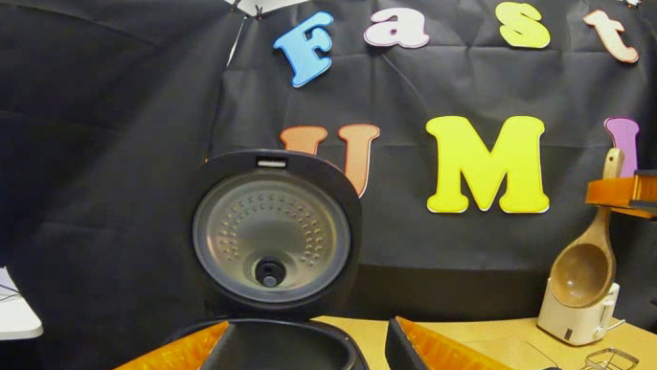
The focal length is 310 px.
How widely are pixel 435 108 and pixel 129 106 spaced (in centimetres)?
92.5

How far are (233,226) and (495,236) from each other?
2.068 ft

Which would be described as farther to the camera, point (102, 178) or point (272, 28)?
point (272, 28)

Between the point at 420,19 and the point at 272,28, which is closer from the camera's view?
the point at 420,19

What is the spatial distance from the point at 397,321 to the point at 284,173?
8.40 inches

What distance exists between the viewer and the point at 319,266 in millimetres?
358

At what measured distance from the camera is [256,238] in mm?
348

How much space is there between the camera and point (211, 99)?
3.515 feet

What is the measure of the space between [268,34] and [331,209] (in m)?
1.151

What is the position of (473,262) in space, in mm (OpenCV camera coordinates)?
(366, 215, 679)

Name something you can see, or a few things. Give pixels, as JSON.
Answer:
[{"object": "wooden spoon", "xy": [585, 258]}]

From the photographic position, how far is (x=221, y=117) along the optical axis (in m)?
1.071

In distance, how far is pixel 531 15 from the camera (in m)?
0.676

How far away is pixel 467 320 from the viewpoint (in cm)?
68.3

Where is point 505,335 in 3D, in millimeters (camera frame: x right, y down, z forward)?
(427, 397, 552)

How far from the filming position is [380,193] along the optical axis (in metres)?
0.819

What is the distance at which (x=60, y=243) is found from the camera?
23.02 inches

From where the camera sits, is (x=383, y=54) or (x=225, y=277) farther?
(x=383, y=54)
